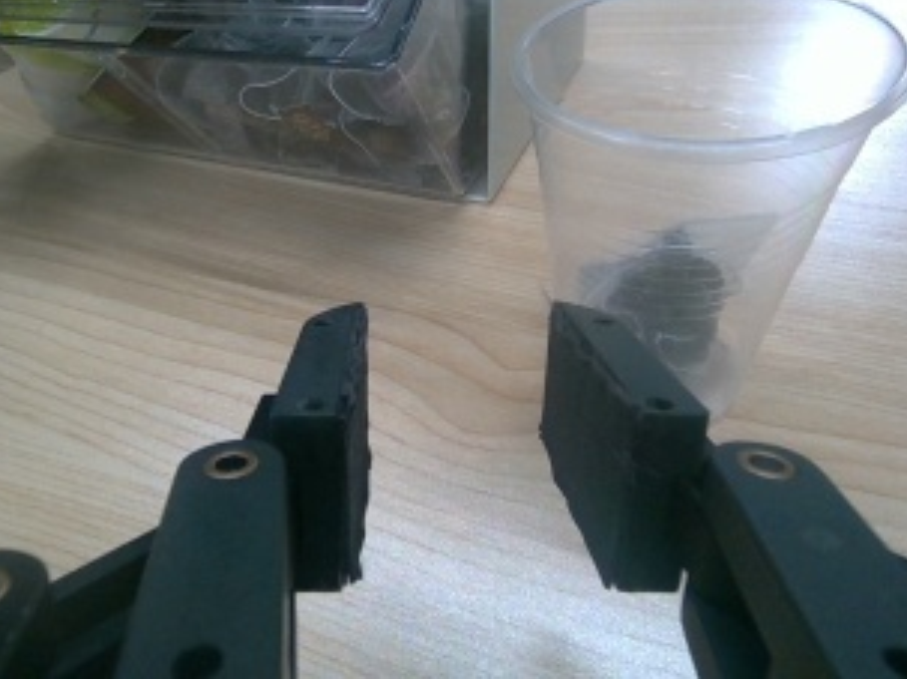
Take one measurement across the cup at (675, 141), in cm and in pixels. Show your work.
True size ≈ 6.5 cm
Opposite edges: (520, 51), (814, 223)
Apparent size = √((814 - 520)² + (223 - 51)²) = 341 px
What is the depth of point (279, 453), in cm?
7.5
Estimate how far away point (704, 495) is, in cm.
7.1
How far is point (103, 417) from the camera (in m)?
0.207
